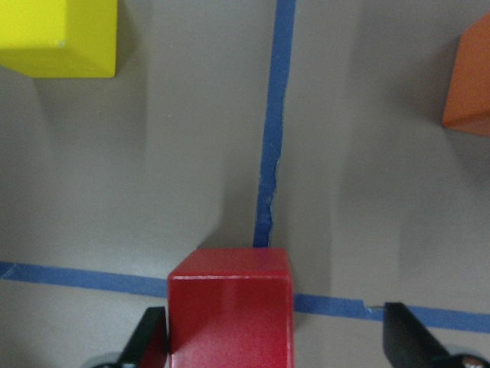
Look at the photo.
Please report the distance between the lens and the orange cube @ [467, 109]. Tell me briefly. 6.1 inches from the camera.
